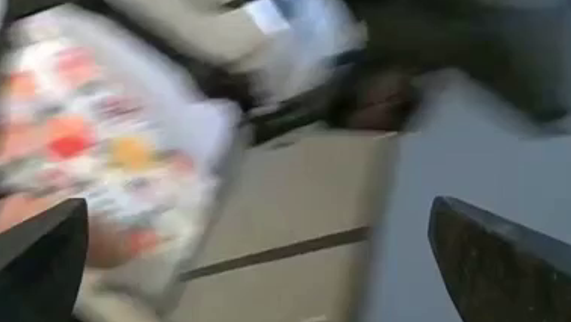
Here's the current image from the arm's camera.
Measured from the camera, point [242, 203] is 2.57 metres away.
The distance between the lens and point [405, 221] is 0.49 metres.
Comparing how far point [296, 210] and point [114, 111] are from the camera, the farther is point [114, 111].
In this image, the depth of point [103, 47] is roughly 2.69 metres.
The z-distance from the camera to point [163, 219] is 2.65 metres.
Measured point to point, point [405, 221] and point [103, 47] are 2.58 metres apart.
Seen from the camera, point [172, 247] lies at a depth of 2.63 metres.
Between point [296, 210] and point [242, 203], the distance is 0.50 metres.
